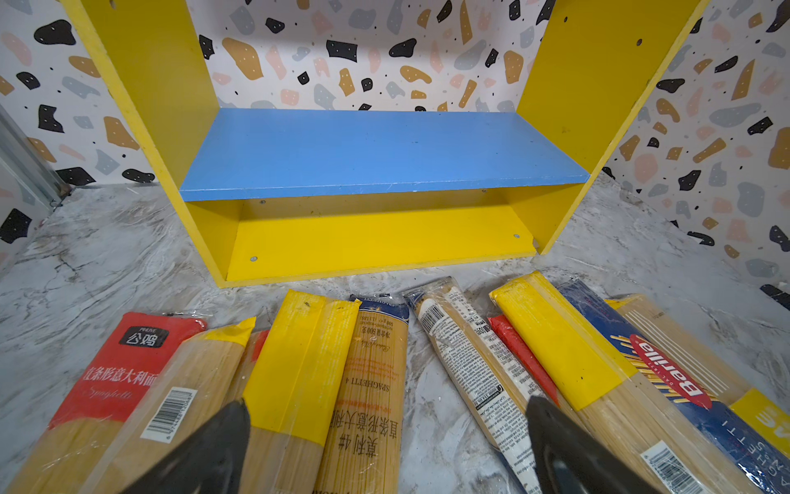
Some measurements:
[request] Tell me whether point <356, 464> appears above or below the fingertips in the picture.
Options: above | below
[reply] below
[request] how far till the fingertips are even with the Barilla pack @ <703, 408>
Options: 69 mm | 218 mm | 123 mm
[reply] 123 mm
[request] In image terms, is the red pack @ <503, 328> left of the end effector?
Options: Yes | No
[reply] No
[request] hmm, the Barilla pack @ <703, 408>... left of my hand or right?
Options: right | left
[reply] right
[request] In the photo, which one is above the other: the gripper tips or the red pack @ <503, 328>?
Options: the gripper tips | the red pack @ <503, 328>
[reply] the red pack @ <503, 328>
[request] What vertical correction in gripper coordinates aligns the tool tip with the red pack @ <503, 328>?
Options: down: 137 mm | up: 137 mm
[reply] down: 137 mm
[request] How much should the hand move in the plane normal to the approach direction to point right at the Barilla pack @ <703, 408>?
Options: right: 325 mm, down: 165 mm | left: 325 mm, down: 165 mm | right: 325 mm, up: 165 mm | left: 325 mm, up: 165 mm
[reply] right: 325 mm, down: 165 mm
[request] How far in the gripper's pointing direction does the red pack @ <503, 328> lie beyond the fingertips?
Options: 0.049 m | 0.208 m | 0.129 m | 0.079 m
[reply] 0.208 m
